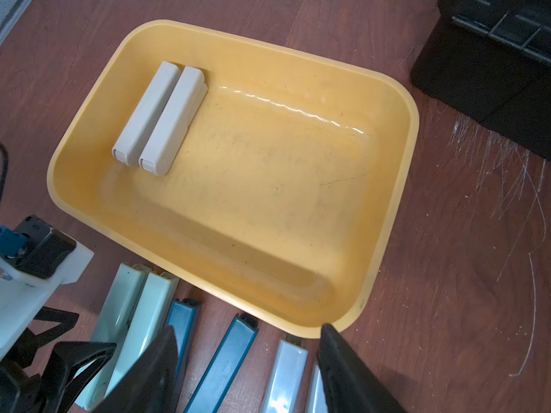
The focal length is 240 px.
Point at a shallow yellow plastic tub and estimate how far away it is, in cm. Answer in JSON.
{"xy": [266, 215], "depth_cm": 28.6}
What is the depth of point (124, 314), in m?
0.25
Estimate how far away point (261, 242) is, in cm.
27.9
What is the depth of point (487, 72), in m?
0.23
